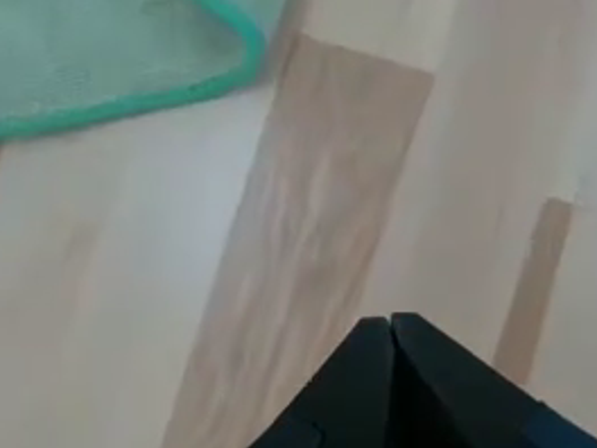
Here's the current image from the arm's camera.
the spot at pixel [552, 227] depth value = 21.6 centimeters
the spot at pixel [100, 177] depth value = 24.6 centimeters
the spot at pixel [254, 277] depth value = 23.4 centimeters
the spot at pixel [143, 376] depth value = 24.1 centimeters
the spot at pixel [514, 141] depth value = 21.9 centimeters
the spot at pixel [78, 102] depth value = 24.7 centimeters
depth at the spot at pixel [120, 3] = 24.5 centimeters
